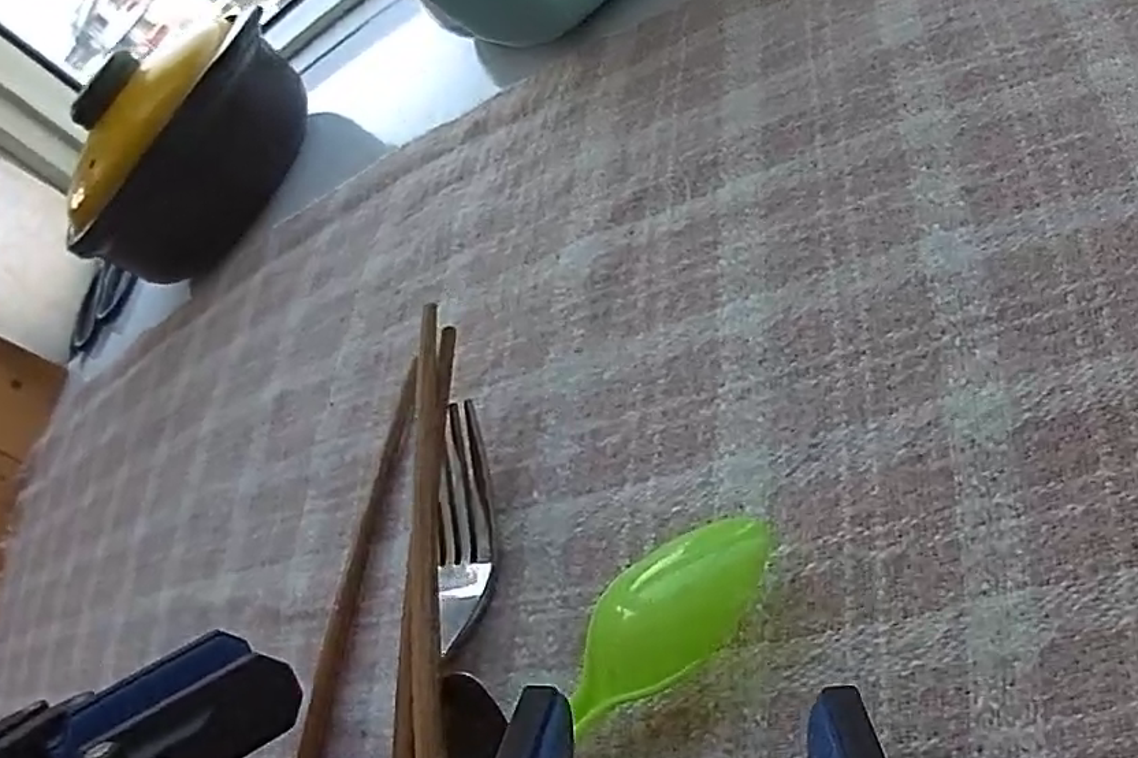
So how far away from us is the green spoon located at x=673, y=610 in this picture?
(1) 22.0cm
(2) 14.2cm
(2)
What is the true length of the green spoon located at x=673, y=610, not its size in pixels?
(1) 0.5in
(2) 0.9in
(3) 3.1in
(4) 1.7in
(4)
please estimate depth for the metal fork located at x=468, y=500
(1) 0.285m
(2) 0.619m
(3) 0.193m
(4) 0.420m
(3)
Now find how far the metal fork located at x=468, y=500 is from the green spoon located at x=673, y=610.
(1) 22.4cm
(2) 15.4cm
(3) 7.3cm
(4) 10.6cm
(3)
